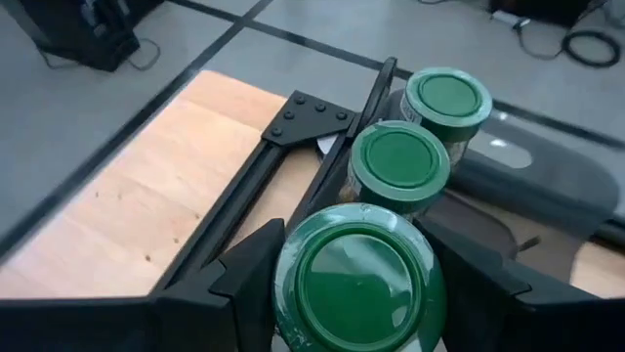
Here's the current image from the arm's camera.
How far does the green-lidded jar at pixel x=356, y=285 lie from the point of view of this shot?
The camera is 7.9 centimeters from the green-lidded jar at pixel x=356, y=285.
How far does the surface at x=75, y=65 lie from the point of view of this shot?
The camera is 159.1 centimeters from the surface at x=75, y=65.
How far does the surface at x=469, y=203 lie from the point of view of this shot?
The camera is 25.0 centimeters from the surface at x=469, y=203.
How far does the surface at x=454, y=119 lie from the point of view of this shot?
The camera is 15.6 centimeters from the surface at x=454, y=119.
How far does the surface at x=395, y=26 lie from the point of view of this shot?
The camera is 176.4 centimeters from the surface at x=395, y=26.
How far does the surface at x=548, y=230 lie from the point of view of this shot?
The camera is 23.8 centimeters from the surface at x=548, y=230.
